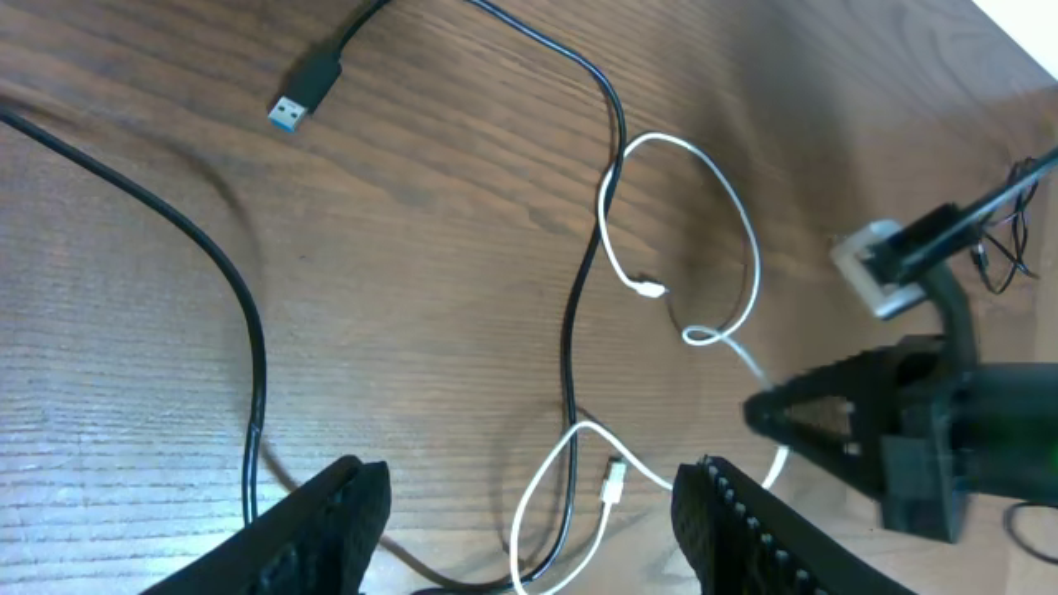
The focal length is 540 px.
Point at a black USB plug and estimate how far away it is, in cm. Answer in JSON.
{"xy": [314, 76], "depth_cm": 24.6}
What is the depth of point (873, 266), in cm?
24.4
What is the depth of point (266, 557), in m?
0.061
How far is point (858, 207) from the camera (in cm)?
50.3
